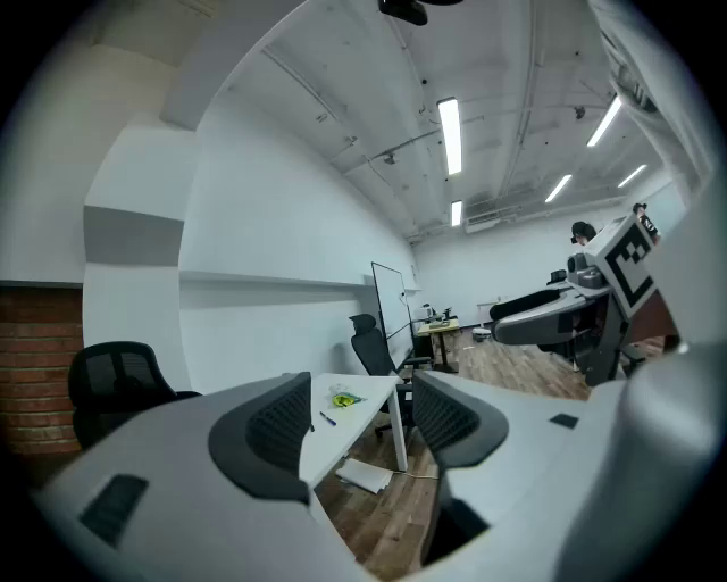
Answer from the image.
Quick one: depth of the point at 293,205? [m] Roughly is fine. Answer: approx. 1.23 m
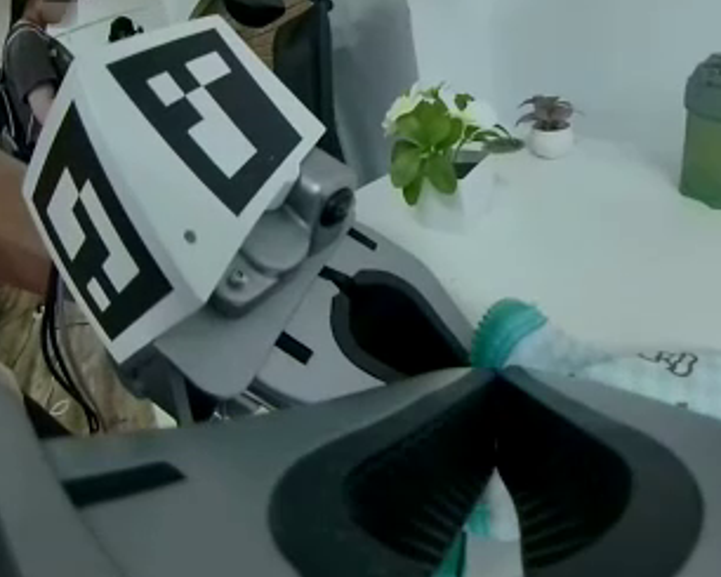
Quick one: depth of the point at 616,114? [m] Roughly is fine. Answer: approx. 0.43 m
